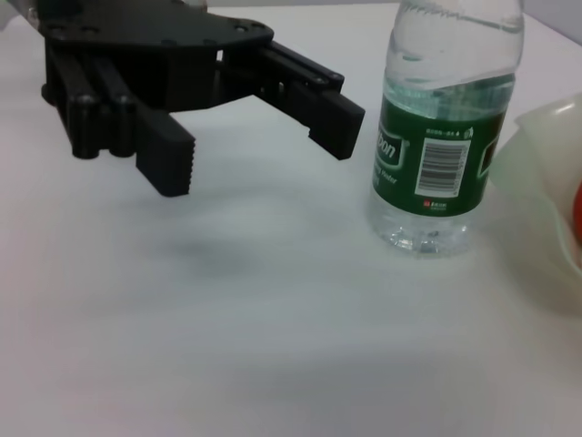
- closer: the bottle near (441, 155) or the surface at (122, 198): The bottle near (441, 155)
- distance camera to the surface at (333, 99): 8.0 inches
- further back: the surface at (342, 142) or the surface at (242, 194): The surface at (242, 194)
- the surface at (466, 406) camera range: 8.8 inches
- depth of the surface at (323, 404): 8.8 inches
